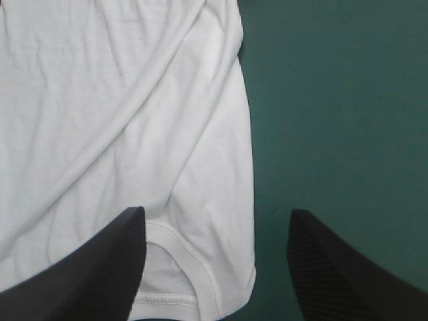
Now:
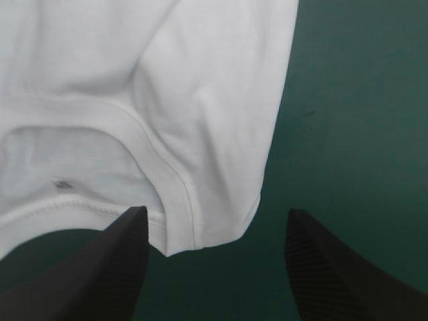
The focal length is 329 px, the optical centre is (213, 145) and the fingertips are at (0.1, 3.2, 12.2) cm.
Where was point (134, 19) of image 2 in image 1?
[167, 171]
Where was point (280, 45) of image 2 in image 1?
[246, 173]
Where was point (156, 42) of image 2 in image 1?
[179, 181]
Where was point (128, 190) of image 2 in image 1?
[171, 282]
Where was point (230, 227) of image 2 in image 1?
[239, 293]
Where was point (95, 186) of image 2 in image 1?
[149, 280]
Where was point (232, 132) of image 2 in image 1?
[228, 227]
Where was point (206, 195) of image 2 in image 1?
[221, 275]
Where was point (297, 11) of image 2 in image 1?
[252, 154]
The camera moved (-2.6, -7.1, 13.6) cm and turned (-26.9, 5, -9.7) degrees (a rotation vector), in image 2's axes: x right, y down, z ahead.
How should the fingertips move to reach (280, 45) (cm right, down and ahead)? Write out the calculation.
In image 1: (246, 173)
Lens distortion: small
Corrected for the turn = (246, 173) rotated by (26.9, -5, 9.7) degrees = (226, 16)
Shift in x = 226 - 280 = -54 px
Pixels from centre = 226 - 213 = 13 px
Depth = (focal length * move right - pixels from centre * move ahead) / shift = (329 * (-2.6) - 13 * 13.6) / (-54) = (-855.4 - 176.8) / (-54) = -1032.2 / (-54) = 19.1 cm
Right of the camera = (x - centre x) * depth / focal length = (280 - 213) * 19.1 / 329 = 3.9 cm
Down from the camera = (y - centre y) * depth / focal length = (45 - 145) * 19.1 / 329 = -5.8 cm
Offset = (right, down, depth) - fingertips = (3.9, -5.8, 19.1) - (0.1, 3.2, 12.2) = (3.8, -9.0, 6.9) cm
Between the fingers? no
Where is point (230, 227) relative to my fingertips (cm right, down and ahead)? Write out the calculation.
In image 1: (239, 293)
Lens distortion: small
Corrected for the turn = (239, 293) rotated by (26.9, -5, 9.7) degrees = (198, 130)
Shift in y = 130 - 227 = -97 px
Pixels from centre = 130 - 145 = -15 px
Depth = (focal length * move down - pixels from centre * move ahead) / shift = (329 * (-7.1) - (-15) * 13.6) / (-97) = (-2335.9 - (-204)) / (-97) = -2131.9 / (-97) = 22.0 cm
Right of the camera = (x - centre x) * depth / focal length = (230 - 213) * 22.0 / 329 = 1.1 cm
Down from the camera = (y - centre y) * depth / focal length = (227 - 145) * 22.0 / 329 = 5.5 cm
Offset = (right, down, depth) - fingertips = (1.1, 5.5, 22.0) - (0.1, 3.2, 12.2) = (1.0, 2.3, 9.8) cm
Between the fingers? no
